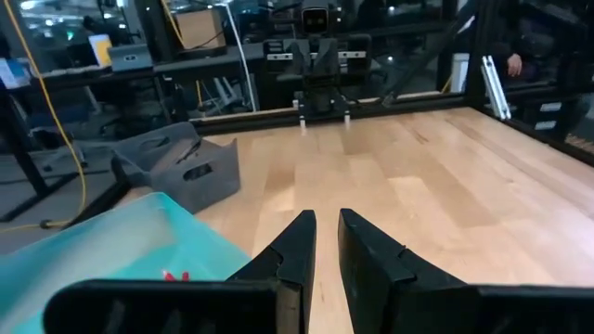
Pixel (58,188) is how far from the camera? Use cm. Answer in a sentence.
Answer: The estimated depth of pixel (58,188) from the camera is 278.8 centimetres.
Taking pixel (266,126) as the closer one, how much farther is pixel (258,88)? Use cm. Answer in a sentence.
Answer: How much farther pixel (258,88) is than pixel (266,126) from the camera: 32.3 centimetres.
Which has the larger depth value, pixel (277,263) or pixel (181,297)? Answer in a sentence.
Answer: Looking at pixel (277,263) and pixel (181,297), the one further back is pixel (277,263).
